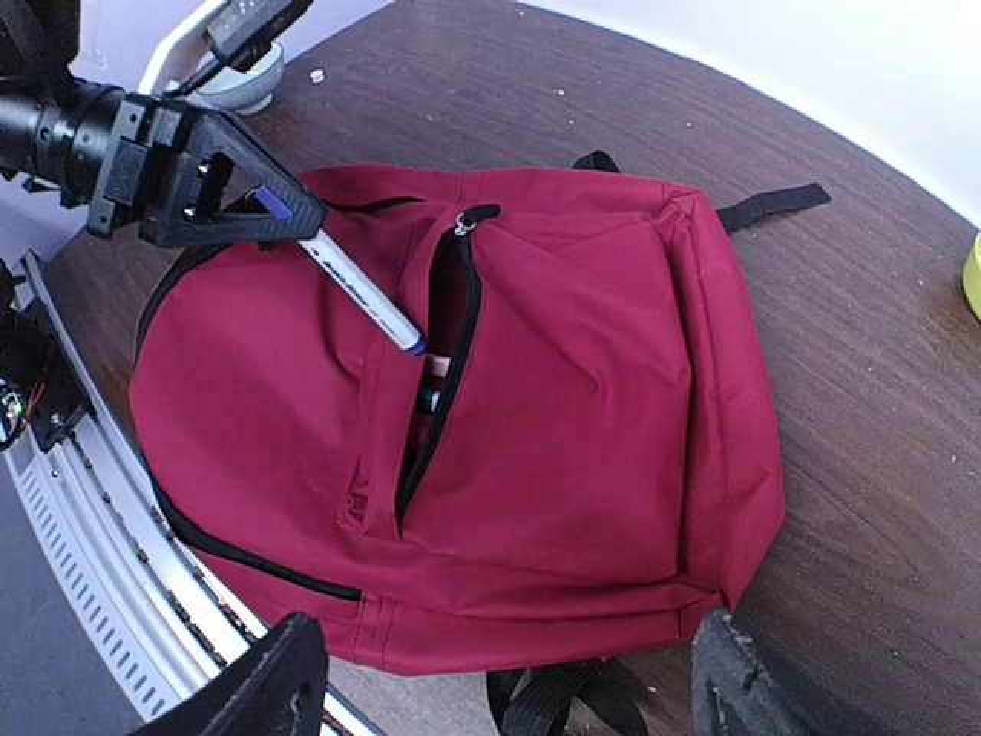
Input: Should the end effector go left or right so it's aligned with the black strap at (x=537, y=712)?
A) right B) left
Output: A
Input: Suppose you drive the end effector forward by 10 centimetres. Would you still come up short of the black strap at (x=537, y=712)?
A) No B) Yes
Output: A
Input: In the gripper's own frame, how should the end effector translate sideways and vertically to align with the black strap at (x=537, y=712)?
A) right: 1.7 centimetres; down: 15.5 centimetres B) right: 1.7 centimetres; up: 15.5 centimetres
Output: A
